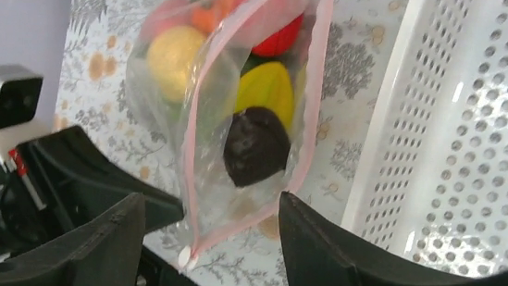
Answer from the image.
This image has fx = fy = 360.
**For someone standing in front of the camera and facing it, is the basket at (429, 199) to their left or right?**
Left

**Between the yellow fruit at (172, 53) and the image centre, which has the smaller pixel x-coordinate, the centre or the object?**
The object

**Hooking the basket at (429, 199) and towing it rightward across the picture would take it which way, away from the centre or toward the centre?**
Away from the centre

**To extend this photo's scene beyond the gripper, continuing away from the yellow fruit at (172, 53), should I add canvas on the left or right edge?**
Right

